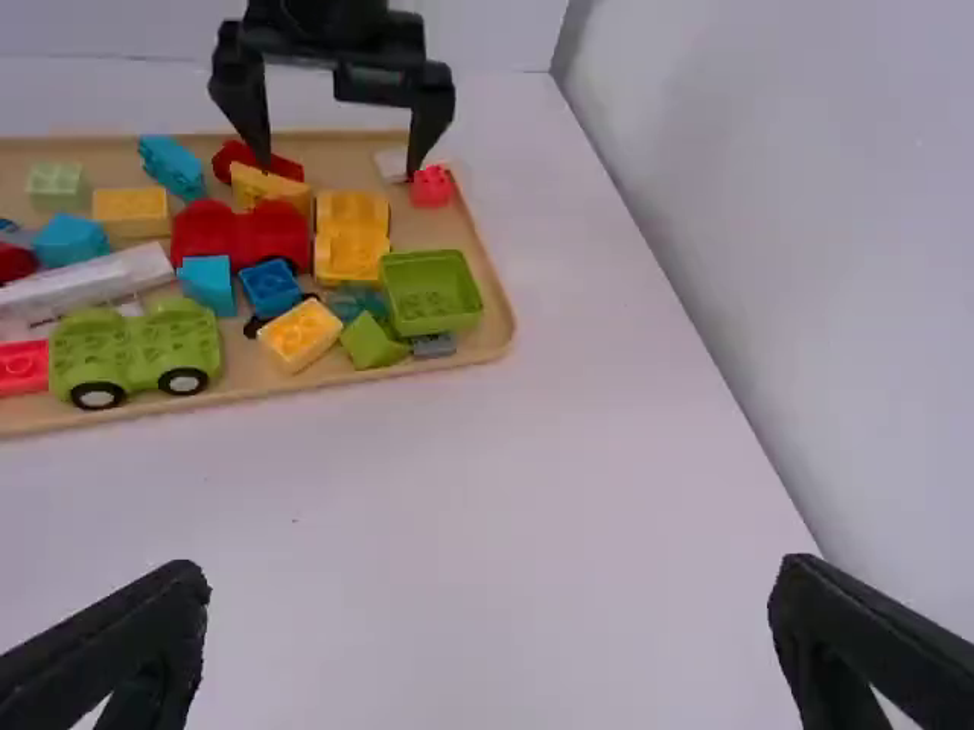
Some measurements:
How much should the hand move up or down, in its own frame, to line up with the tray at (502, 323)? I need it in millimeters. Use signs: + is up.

-99

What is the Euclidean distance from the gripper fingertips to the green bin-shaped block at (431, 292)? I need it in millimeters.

359

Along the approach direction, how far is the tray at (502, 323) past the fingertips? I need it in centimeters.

37.3

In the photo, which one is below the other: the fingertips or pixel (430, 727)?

pixel (430, 727)

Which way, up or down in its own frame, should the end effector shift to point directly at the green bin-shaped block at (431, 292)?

down

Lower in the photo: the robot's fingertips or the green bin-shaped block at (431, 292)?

the robot's fingertips

